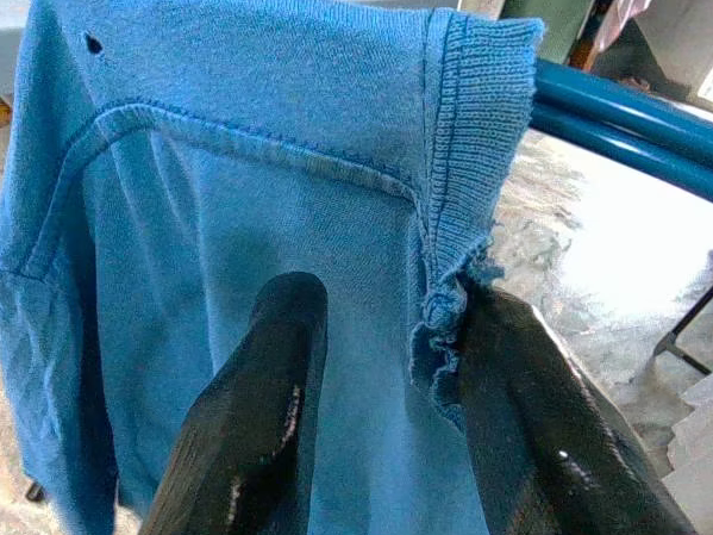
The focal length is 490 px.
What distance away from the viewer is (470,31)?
72 mm

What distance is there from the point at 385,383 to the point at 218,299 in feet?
0.17

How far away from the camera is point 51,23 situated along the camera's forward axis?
0.11 m

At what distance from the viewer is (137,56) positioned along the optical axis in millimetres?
101

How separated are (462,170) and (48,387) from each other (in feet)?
0.48

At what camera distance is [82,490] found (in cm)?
16.8

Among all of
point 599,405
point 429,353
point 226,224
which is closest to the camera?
point 599,405

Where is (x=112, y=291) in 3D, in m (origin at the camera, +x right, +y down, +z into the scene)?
(-0.074, 0.007, 0.147)

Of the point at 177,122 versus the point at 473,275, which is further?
the point at 177,122

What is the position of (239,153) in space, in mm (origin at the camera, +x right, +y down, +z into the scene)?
(-25, -25, 105)

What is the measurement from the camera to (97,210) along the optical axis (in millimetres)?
133

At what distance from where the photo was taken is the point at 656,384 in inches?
43.21

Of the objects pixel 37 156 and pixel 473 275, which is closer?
pixel 473 275

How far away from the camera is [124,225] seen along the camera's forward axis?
0.14 meters

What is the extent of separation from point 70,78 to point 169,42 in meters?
0.04

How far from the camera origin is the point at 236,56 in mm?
91

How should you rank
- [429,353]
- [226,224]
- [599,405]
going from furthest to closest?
[226,224]
[429,353]
[599,405]

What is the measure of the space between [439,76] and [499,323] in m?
0.04

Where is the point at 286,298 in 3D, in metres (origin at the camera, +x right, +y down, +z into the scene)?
(-0.013, 0.006, 0.087)

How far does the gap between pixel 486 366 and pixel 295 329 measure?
3.0 cm

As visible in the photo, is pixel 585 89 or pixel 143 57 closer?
pixel 585 89

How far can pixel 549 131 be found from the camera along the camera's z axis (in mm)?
81

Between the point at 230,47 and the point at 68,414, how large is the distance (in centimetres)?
13.2
